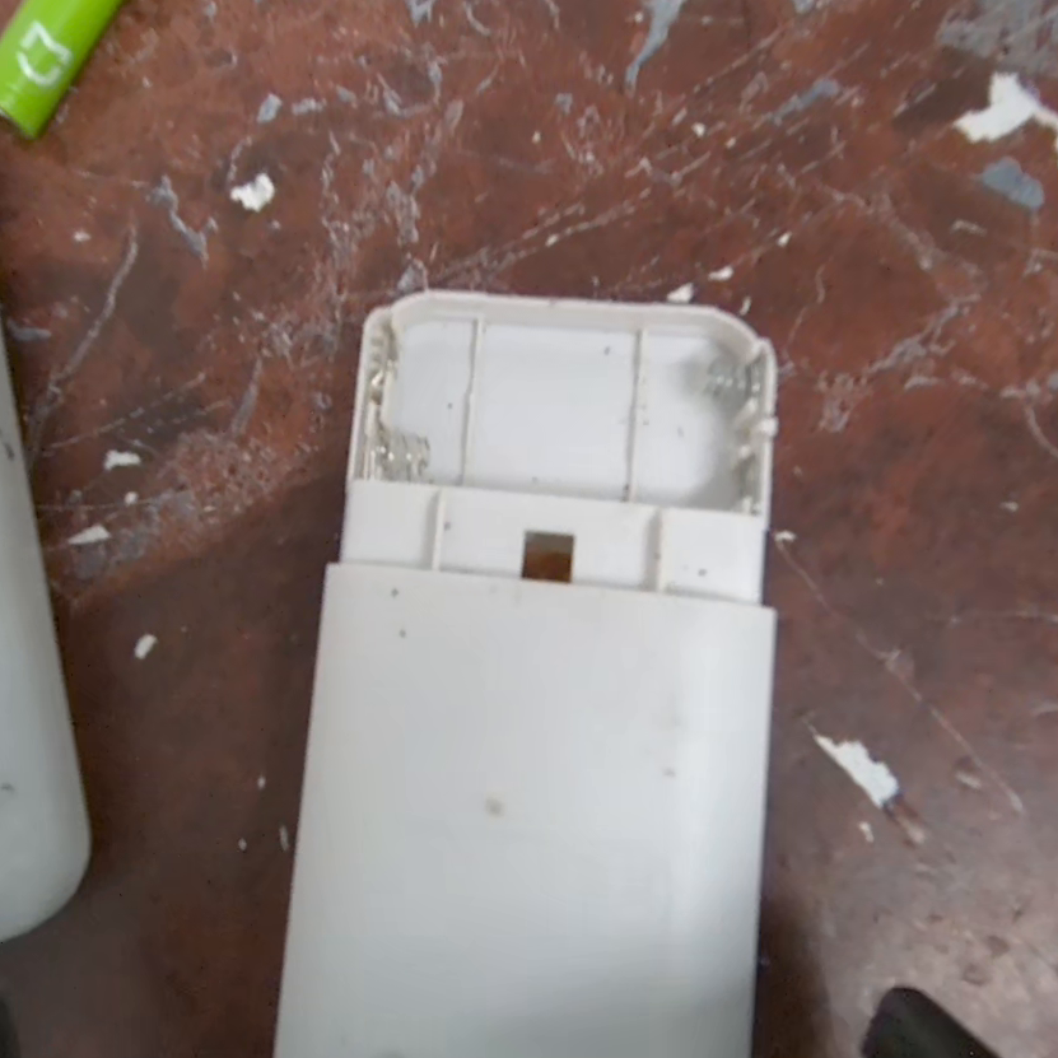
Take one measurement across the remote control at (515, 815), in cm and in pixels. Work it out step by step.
True size ≈ 5.2 cm
Opposite edges: (301, 803), (764, 831)
Apparent size = √((764 - 301)² + (831 - 803)²) = 464 px
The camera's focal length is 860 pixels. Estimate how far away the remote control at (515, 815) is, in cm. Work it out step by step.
Depth = focal length · true size / apparent size = 860 · 5.2 / 464 = 9.6 cm
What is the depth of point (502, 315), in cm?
11.3
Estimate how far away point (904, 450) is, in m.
0.115
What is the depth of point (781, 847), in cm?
11.0
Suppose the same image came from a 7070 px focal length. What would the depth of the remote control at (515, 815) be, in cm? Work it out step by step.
Depth = focal length · true size / apparent size = 7070 · 5.2 / 464 = 79.2 cm
